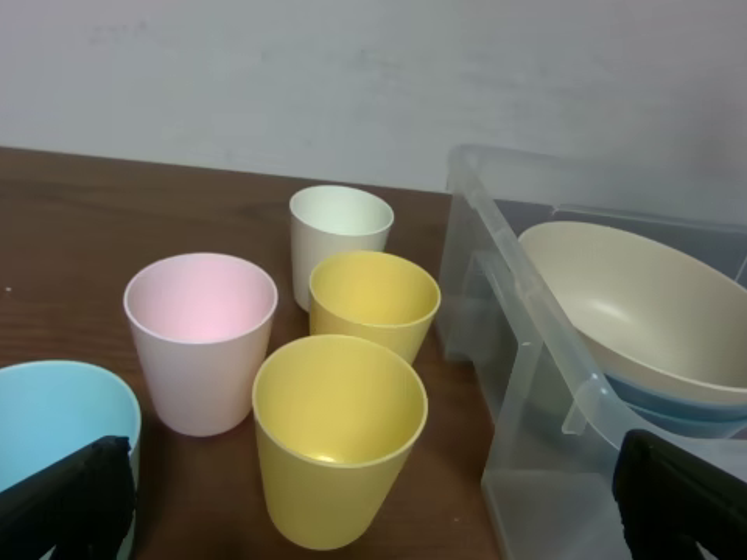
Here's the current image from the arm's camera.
> Compare the white cup at pixel (x=341, y=217) and the pink cup at pixel (x=199, y=301): which one is farther from the gripper's fingertips?
the white cup
> Compared with the blue cup at pixel (x=30, y=411), is the gripper farther left? Reply YES or NO.
NO
> To end up at the white cup at pixel (x=341, y=217), does the blue cup at pixel (x=30, y=411) have to move farther from the camera or closer to it?
farther
